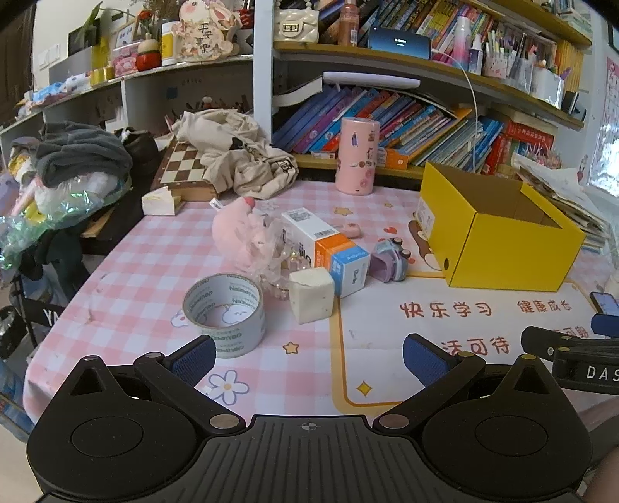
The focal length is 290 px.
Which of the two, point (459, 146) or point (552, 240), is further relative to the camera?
point (459, 146)

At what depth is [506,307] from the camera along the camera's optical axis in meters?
0.344

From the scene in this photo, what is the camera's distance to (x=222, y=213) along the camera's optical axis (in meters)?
0.369

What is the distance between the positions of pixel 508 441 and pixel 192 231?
1.618ft

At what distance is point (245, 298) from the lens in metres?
0.325

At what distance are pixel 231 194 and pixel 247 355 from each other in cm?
40.6

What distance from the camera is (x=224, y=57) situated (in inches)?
20.08

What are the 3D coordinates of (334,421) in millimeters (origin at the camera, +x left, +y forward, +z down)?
(-6, 60, 36)

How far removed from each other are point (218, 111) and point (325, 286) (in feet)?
1.678

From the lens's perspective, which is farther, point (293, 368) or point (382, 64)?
point (382, 64)

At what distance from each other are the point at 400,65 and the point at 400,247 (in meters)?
0.526

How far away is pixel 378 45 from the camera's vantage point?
0.512 meters

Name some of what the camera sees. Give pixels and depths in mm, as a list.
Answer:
- white block (312,294): 294 mm
- grey tape roll (226,313): 320 mm
- open yellow box (499,240): 319 mm
- purple toy car (389,257): 365 mm
- chessboard (186,163): 549 mm
- pink cylinder (358,155): 559 mm

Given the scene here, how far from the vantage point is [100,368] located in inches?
2.81

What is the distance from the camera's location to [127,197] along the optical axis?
1.655 feet

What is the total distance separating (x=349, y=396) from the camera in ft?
0.804

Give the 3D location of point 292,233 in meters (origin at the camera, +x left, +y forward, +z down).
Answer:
(0.025, 0.398, -0.046)

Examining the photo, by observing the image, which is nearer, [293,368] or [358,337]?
[293,368]
